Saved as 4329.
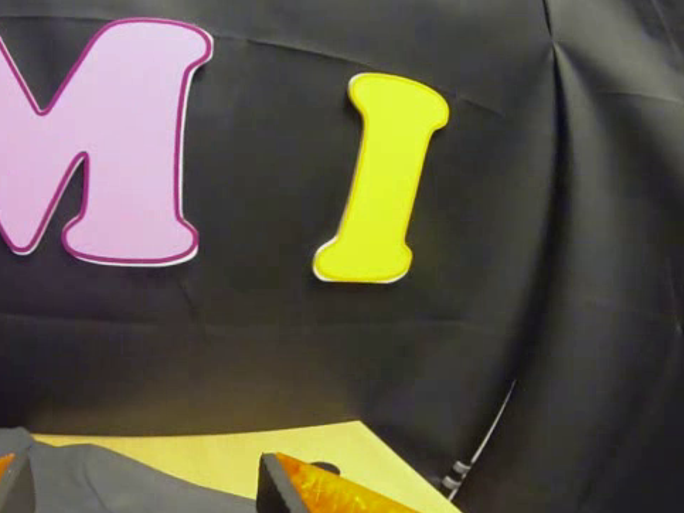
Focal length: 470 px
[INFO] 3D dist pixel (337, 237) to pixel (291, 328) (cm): 15.6
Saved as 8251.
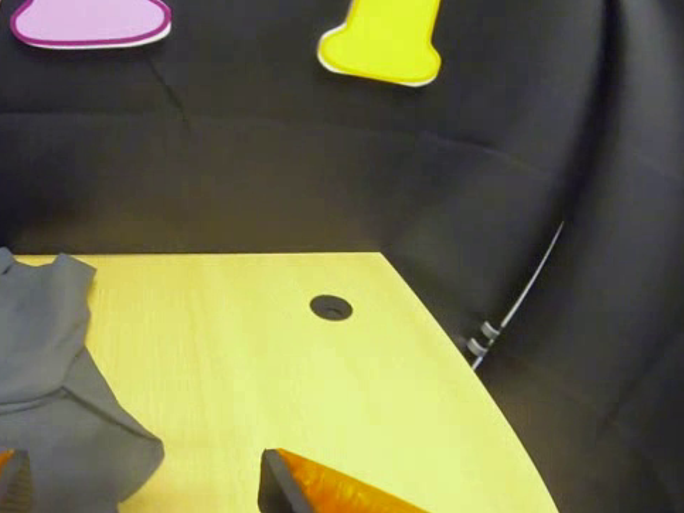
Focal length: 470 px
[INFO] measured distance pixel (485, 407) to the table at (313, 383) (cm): 21.0
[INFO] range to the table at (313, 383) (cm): 46.0
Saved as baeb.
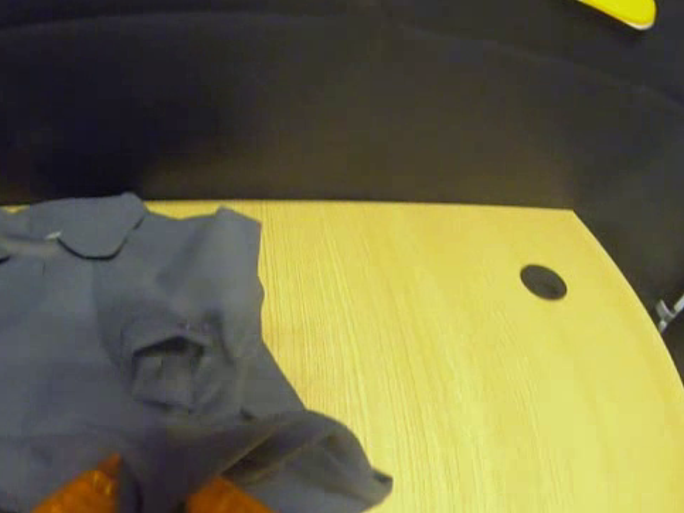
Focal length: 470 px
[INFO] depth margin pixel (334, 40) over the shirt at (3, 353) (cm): 8.2
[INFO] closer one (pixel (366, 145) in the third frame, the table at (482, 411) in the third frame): table at (482, 411) in the third frame
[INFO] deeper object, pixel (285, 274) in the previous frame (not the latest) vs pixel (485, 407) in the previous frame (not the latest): pixel (285, 274) in the previous frame (not the latest)
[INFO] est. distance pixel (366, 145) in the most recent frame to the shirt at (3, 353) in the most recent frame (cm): 39.4
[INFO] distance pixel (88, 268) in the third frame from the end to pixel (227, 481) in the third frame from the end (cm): 37.7
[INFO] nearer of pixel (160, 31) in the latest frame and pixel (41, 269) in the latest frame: pixel (160, 31) in the latest frame
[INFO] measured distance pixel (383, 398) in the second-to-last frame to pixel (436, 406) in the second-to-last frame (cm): 6.6
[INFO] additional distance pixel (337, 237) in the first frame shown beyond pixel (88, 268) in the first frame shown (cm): 15.4
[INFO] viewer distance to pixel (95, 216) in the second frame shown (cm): 50.9
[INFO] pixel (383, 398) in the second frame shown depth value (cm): 46.2
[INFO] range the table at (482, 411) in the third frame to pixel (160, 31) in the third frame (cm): 41.3
